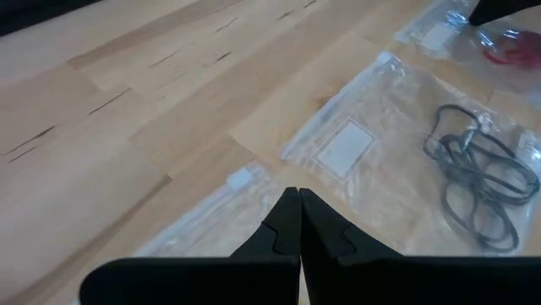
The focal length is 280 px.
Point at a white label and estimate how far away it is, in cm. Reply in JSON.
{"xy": [339, 156], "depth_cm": 19.0}
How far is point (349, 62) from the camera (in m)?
0.25
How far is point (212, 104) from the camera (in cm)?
19.9
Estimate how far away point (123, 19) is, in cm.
23.6
